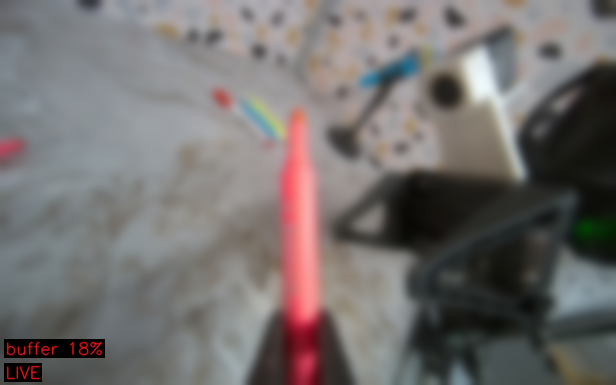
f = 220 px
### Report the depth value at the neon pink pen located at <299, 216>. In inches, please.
Close to 3.5 in.

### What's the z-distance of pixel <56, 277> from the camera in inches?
Estimated at 6.8 in.

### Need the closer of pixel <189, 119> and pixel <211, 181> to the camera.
pixel <211, 181>

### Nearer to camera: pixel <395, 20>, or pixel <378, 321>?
Closer: pixel <378, 321>

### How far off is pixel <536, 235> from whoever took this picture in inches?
That's 4.3 in.

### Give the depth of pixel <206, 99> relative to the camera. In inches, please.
I'd say 16.0 in.

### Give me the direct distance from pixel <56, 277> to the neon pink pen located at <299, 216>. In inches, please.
Just about 8.7 in.

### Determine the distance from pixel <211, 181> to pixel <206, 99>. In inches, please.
My estimate is 7.4 in.

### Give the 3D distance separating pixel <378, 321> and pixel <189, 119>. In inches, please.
I get 16.5 in.

